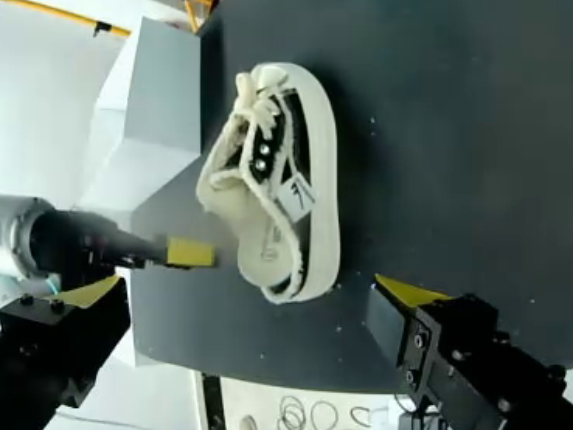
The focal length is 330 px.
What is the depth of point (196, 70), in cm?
63.1
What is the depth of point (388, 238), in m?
0.258
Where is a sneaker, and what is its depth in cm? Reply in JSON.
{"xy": [267, 180], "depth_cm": 28.6}
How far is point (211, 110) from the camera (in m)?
0.563
